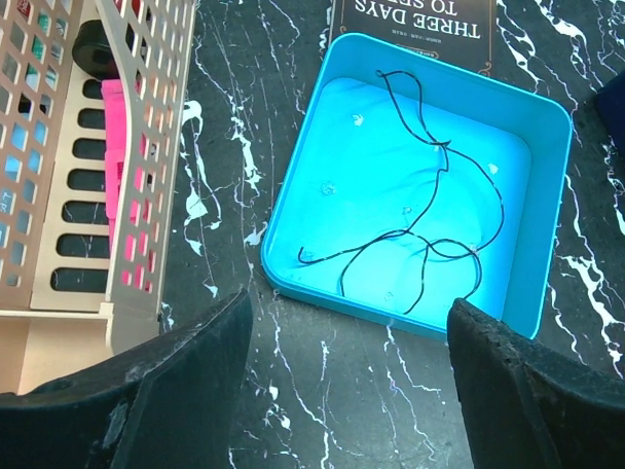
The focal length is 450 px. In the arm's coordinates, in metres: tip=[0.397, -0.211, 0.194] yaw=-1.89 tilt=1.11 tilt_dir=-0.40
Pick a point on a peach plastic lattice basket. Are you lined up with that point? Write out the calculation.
Peach plastic lattice basket: pixel (16, 333)
Where the gripper would land, going straight down: (309, 331)
Error right in the picture ≈ -0.184 m
Error up in the picture ≈ -0.005 m
Picture right, in the arm's axes = (cos(yaw), sin(yaw)) = (cos(-1.89), sin(-1.89)) = (-0.314, -0.949)
Picture up, in the arm's axes = (-sin(yaw), cos(yaw)) = (0.949, -0.314)
Move = error right * picture right + error up * picture up = -0.184 * (-0.314, -0.949) + (-0.005) * (0.949, -0.314) = (0.053, 0.176) m
Goal = tip + move = (0.397, -0.211) + (0.053, 0.176) = (0.450, -0.035) m
Distance to move = sqrt(0.053^2 + 0.176^2) = 0.184 m
Lined up (within 0.02 m)? 0.184 >= 0.02, so no
